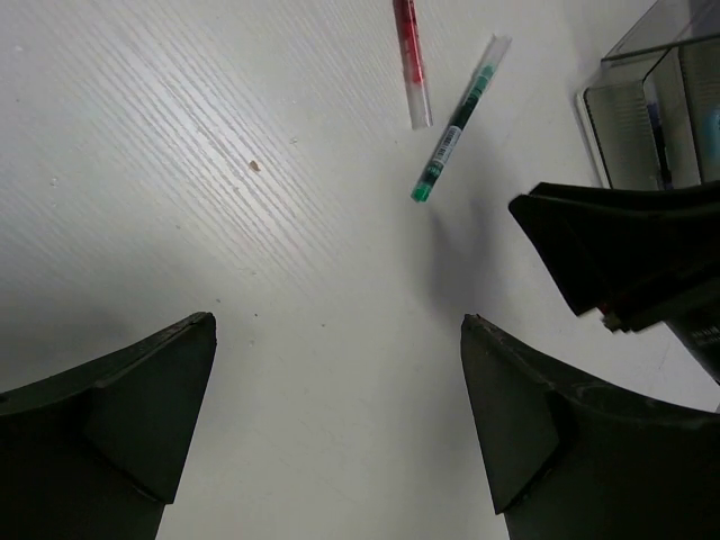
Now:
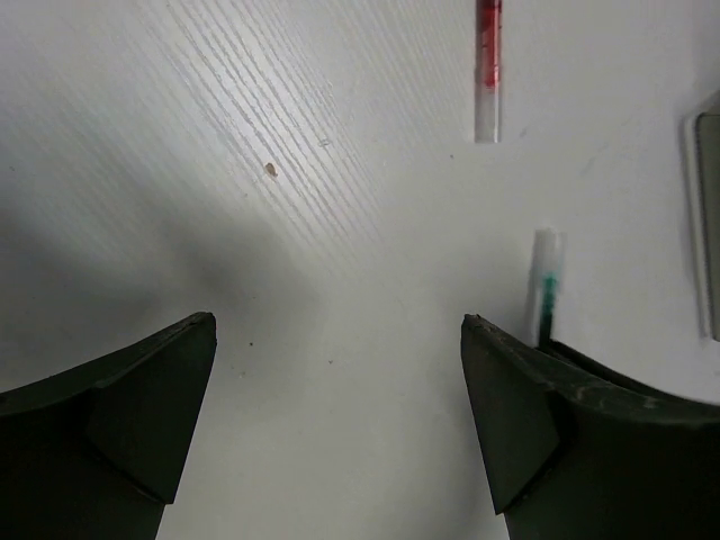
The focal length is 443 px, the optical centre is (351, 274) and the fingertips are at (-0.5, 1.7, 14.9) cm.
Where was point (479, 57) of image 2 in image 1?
[405, 61]
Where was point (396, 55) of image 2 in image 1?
[341, 66]
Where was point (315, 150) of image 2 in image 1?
[287, 147]
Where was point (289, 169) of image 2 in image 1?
[269, 164]
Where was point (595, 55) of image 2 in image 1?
[495, 51]
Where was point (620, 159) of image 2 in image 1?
[531, 131]
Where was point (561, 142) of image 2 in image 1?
[481, 122]
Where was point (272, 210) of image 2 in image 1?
[260, 200]
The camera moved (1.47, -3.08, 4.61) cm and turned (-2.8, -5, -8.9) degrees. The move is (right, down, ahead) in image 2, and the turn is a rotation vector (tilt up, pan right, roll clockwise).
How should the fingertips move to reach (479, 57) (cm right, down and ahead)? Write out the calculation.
In image 1: (405, 61)
Lens distortion: small
Corrected for the turn = (405, 61) rotated by (2.8, 5, 8.9) degrees = (482, 44)
Shift in y = 44 - 57 = -13 px
Pixels from centre = 44 - 274 = -230 px
Depth = (focal length * move down - pixels from centre * move ahead) / shift = (443 * (-3.08) - (-230) * 4.61) / (-13) = (-1364.44 - (-1060.3)) / (-13) = -304.14 / (-13) = 23.4 cm
Right of the camera ~ 6.9 cm
Down from the camera ~ -11.5 cm
Offset = (right, down, depth) - fingertips = (6.9, -11.5, 23.4) - (-0.5, 1.7, 14.9) = (7.4, -13.2, 8.5) cm
If I closed now, would that point be between the fingertips? no
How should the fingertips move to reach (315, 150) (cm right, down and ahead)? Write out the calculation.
In image 1: (287, 147)
Lens distortion: small
Corrected for the turn = (287, 147) rotated by (2.8, 5, 8.9) degrees = (347, 119)
Shift in x = 347 - 315 = 32 px
Pixels from centre = 347 - 351 = -4 px
Depth = (focal length * move right - pixels from centre * move ahead) / shift = (443 * 1.47 - (-4) * 4.61) / 32 = (651.21 - (-18.44)) / 32 = 669.65 / 32 = 20.9 cm
Right of the camera = (x - centre x) * depth / focal length = (315 - 351) * 20.9 / 443 = -1.7 cm
Down from the camera = (y - centre y) * depth / focal length = (150 - 274) * 20.9 / 443 = -5.9 cm
Offset = (right, down, depth) - fingertips = (-1.7, -5.9, 20.9) - (-0.5, 1.7, 14.9) = (-1.2, -7.6, 6.0) cm
If I closed now, would that point be between the fingertips? no
